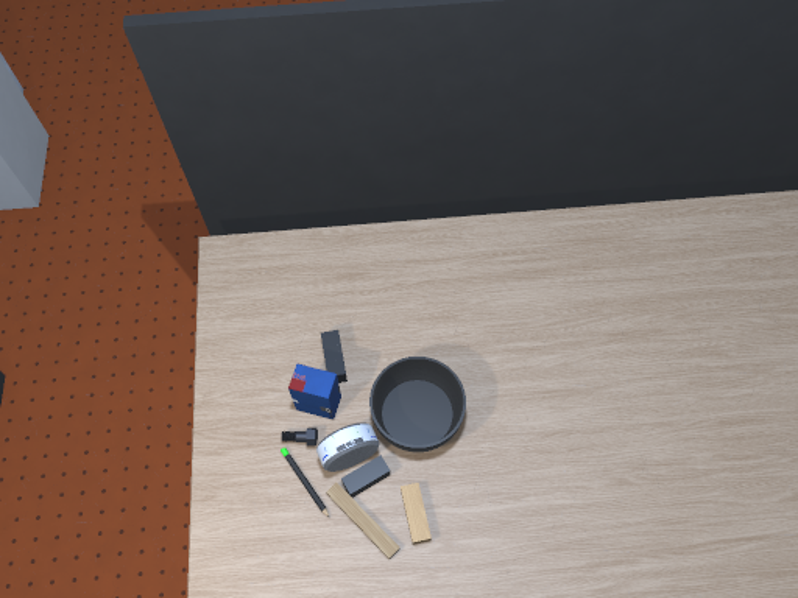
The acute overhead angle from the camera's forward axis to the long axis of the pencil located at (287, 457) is 35 degrees.
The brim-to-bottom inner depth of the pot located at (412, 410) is 5.4 cm.
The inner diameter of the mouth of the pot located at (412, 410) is 13.0 cm.
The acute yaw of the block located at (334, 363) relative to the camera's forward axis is 10 degrees.
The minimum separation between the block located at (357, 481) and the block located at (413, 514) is 2.5 cm.
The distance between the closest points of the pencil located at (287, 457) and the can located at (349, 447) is 3.5 cm.
